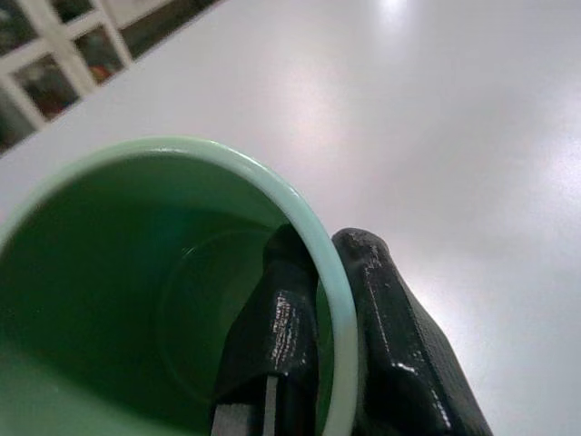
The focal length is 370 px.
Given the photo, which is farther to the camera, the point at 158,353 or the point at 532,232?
the point at 532,232

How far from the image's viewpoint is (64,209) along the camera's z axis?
0.09 m

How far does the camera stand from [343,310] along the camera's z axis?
6.7 centimetres

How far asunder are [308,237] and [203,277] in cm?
7.8

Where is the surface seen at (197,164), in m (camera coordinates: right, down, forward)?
(-0.022, -0.012, 0.083)

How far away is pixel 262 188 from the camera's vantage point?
7.7 centimetres

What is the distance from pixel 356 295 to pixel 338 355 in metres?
0.01

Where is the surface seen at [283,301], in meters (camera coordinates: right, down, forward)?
(-0.002, 0.014, 0.064)

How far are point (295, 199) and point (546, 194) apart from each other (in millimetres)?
250

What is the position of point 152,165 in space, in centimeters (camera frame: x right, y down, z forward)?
(-3.3, -1.2, 8.6)

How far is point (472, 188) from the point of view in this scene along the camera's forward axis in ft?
0.89

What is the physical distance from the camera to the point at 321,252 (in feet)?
0.23

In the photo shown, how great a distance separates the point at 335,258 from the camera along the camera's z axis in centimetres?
7.1

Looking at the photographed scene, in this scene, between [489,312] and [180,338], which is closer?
[180,338]

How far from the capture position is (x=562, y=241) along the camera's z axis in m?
0.23

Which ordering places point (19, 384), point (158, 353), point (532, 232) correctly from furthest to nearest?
point (532, 232), point (158, 353), point (19, 384)

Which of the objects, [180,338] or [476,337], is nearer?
[180,338]

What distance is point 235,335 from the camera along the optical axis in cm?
6.3

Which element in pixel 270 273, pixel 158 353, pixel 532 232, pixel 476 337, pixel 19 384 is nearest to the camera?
pixel 270 273

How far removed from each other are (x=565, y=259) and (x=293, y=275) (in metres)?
0.22

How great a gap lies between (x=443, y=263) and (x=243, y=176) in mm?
188

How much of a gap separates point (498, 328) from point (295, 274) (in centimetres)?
17.5

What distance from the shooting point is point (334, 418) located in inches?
2.47
